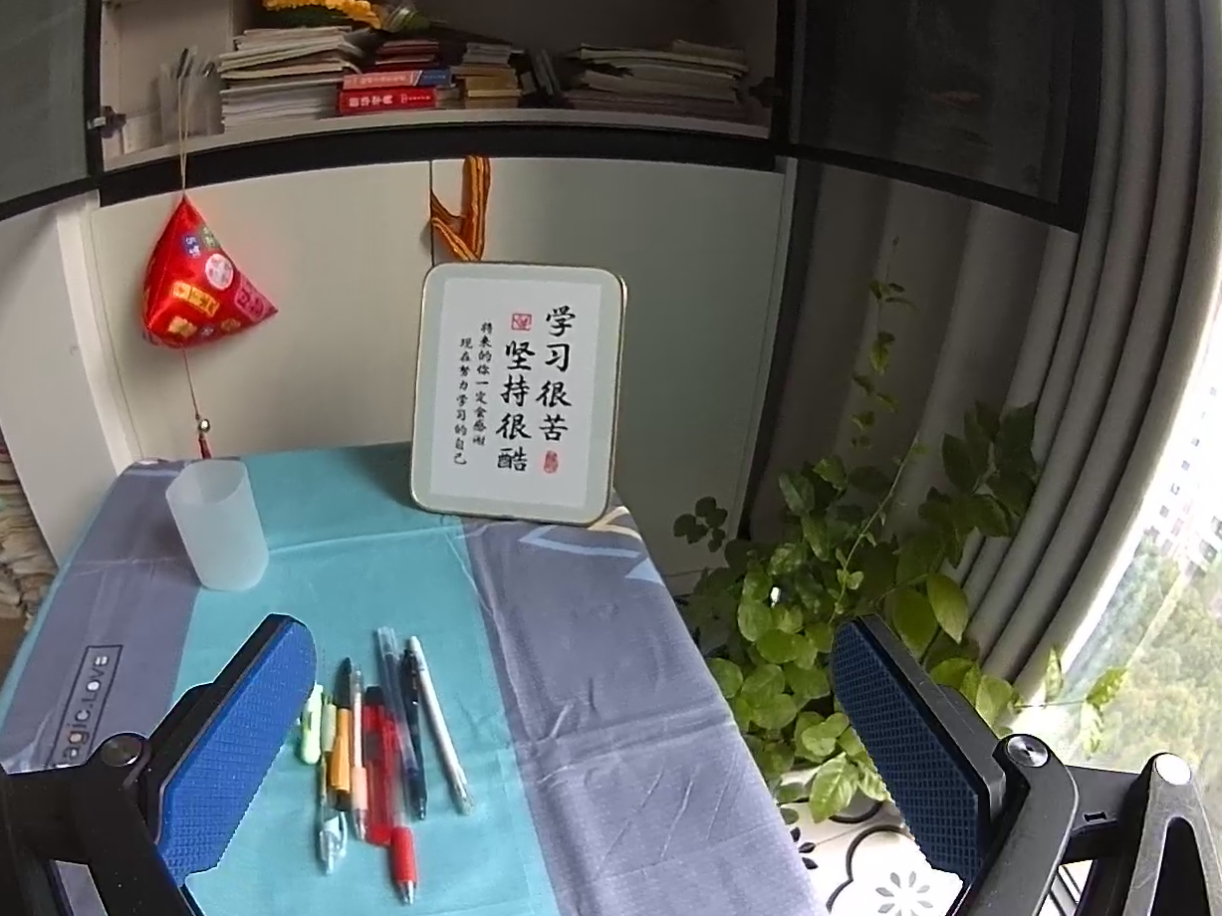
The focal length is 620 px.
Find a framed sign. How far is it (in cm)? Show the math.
Pixel: (516, 391)
Endpoints: (508, 517), (525, 265)
Size in the image = √((525 − 508)² + (517 − 265)²) = 253 px
Physical size ≈ 24.1 cm
Distance = focal length × physical size ÷ size in the image = 620 × 24.1 ÷ 253 = 59.1 cm
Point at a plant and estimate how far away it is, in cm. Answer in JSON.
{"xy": [848, 558], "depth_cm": 62.6}
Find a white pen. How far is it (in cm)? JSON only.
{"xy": [427, 692], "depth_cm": 39.5}
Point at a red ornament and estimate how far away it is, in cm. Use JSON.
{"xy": [200, 297], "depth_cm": 64.6}
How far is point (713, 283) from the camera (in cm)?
91.7
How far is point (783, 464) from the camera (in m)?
1.097
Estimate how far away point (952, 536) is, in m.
0.610
